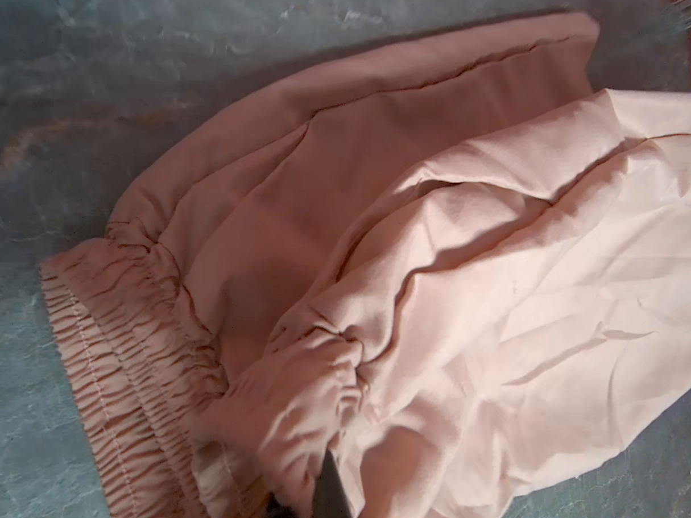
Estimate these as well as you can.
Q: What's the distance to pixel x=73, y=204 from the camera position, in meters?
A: 0.170 meters
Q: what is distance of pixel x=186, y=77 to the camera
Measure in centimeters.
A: 20.4 centimeters
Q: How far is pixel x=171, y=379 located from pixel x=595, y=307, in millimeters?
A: 274 millimeters
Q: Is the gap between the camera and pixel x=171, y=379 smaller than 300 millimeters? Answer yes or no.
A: Yes
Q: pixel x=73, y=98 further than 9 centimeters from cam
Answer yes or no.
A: Yes
